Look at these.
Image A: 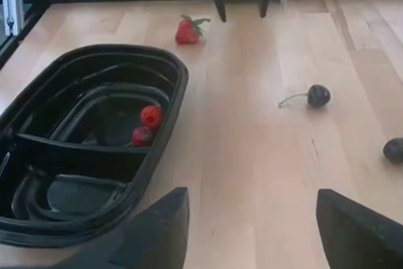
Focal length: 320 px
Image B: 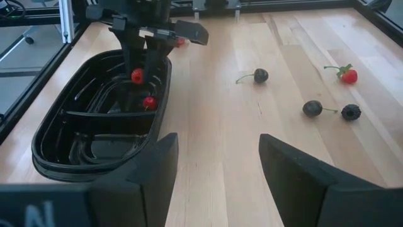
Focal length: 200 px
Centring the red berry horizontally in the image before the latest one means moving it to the right.
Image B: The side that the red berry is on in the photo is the left.
